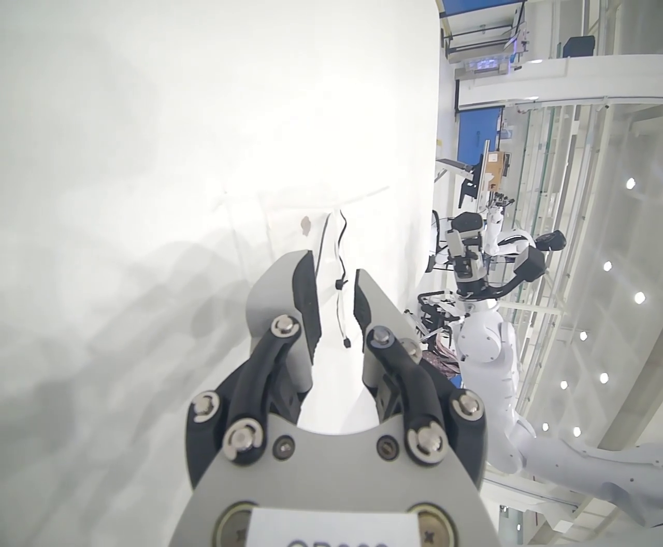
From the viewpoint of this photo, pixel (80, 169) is 71 millimetres away.
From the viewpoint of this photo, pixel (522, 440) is 516 millimetres away.
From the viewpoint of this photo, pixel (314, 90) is 168 millimetres away.
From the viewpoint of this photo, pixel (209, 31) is 99 millimetres away.
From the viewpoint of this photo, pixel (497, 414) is 502 millimetres away.
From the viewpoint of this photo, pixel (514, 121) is 4659 millimetres away.
